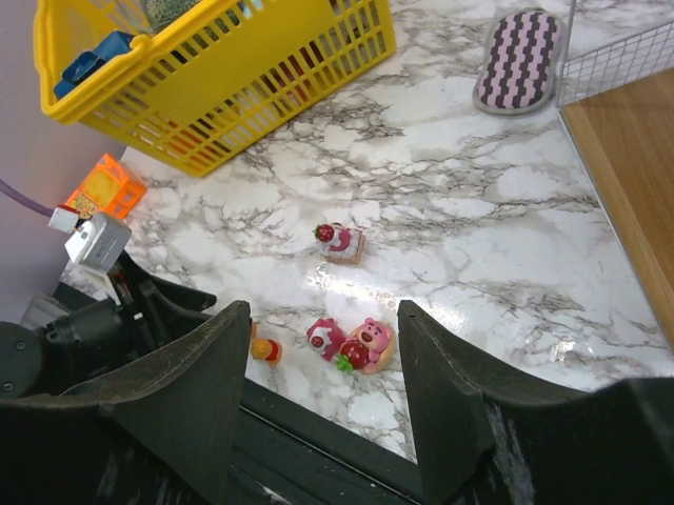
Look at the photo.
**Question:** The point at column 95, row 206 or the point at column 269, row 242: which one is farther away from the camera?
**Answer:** The point at column 95, row 206 sits farther back.

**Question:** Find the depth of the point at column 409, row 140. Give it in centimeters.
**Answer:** 56.0 centimeters or so.

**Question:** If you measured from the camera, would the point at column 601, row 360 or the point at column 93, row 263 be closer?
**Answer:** The point at column 93, row 263 is in front.

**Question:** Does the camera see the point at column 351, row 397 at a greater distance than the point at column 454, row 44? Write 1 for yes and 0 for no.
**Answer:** 0

